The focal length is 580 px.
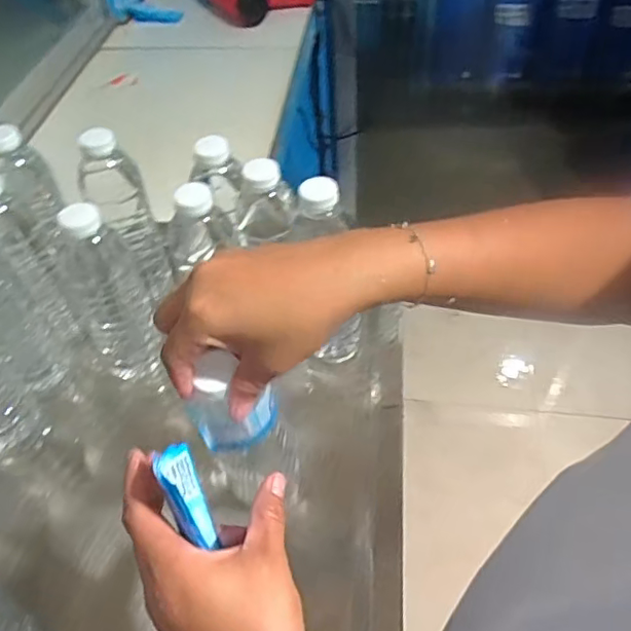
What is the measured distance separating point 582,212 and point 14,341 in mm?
492

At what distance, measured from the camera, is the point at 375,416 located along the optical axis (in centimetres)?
56.9

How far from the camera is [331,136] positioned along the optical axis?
153.9cm

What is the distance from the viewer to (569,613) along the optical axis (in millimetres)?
245

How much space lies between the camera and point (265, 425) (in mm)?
394

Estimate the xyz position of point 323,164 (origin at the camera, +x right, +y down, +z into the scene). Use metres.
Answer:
(0.021, -0.416, 1.603)

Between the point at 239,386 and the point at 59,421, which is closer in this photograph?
the point at 239,386

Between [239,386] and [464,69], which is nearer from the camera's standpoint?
[239,386]

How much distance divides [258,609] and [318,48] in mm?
1315

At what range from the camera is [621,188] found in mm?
2305

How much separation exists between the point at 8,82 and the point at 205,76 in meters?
0.38

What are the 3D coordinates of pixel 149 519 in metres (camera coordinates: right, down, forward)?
(-0.088, 0.108, 0.313)

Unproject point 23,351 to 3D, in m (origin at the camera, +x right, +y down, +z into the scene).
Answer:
(-0.280, 0.035, 0.559)

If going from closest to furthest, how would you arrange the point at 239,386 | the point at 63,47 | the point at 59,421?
1. the point at 239,386
2. the point at 59,421
3. the point at 63,47

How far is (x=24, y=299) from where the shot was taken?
544 millimetres

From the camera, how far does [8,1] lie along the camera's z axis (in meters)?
0.96

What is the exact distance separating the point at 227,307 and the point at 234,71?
1001 millimetres

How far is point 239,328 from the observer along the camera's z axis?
317mm

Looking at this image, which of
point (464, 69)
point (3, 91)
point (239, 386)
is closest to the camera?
point (239, 386)

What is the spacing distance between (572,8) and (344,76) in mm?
1168

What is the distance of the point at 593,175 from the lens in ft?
7.52

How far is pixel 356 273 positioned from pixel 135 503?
172 millimetres

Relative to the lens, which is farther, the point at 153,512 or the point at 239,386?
the point at 239,386
